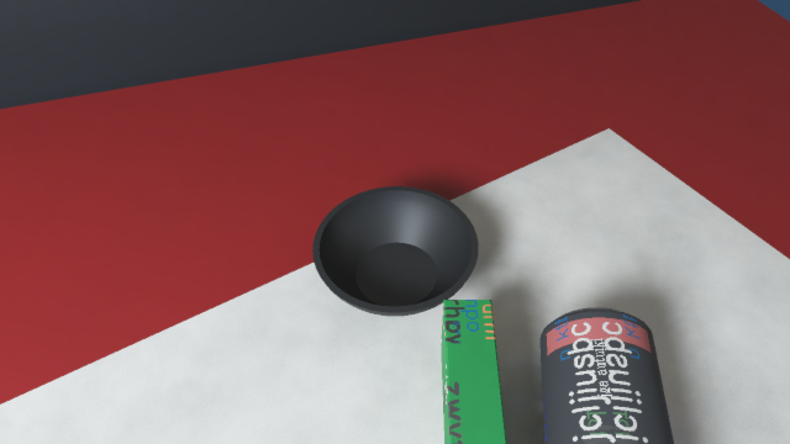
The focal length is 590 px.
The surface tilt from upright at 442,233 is 37 deg.
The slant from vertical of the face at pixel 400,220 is 38 deg.
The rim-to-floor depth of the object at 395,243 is 27 mm.
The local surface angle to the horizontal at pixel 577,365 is 36 deg.
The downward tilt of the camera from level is 47 deg.
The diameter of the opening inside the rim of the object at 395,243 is 86 mm.
